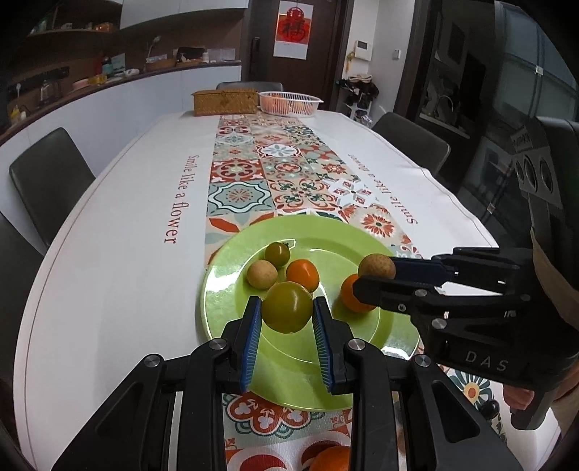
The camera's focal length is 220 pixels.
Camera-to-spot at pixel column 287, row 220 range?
265 millimeters.
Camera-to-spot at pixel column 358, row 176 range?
427 millimeters.
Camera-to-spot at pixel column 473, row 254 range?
119 millimeters.
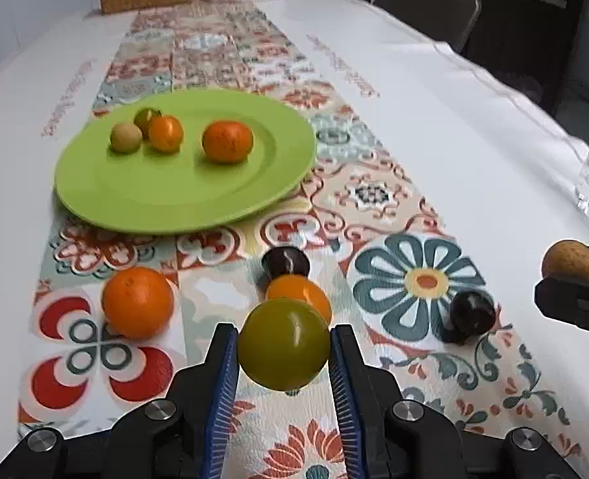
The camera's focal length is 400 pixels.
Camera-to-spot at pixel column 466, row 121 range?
412 millimeters.
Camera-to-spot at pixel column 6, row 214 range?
268 millimeters.
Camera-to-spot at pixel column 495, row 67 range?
1967 millimeters.
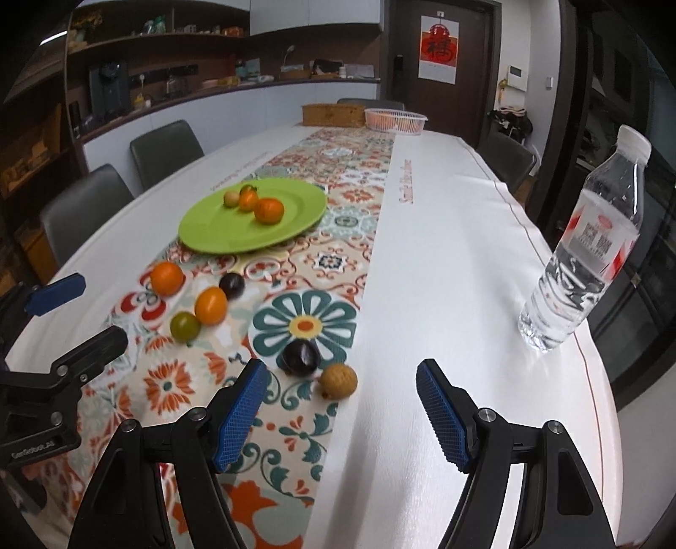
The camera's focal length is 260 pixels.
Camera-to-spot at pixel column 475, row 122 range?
1735 millimeters.
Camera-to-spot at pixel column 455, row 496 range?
120 millimeters.
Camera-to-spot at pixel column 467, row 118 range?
1730 millimeters.
